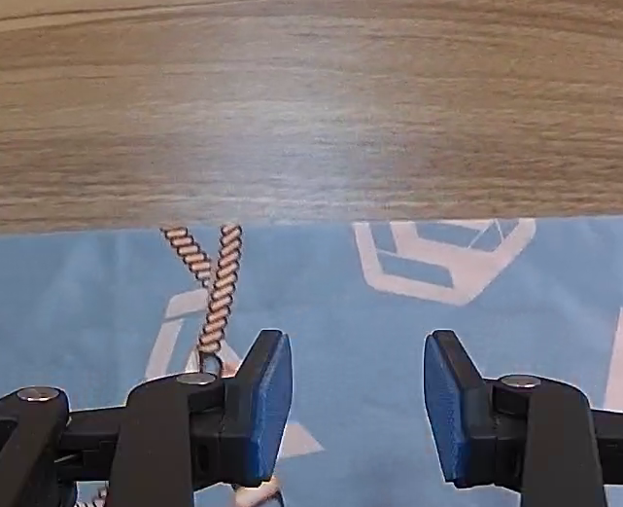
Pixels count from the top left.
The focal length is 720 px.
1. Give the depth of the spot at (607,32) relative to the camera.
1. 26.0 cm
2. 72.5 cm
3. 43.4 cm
1. 26.0 cm
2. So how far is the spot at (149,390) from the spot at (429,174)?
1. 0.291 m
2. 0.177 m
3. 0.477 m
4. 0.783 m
2. 0.177 m
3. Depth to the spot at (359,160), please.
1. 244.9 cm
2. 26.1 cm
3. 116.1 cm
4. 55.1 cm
2. 26.1 cm
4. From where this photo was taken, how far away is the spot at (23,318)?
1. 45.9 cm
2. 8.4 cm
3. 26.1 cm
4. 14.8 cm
3. 26.1 cm
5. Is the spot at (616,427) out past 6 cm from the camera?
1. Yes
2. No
1. Yes
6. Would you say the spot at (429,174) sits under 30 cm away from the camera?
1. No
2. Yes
2. Yes
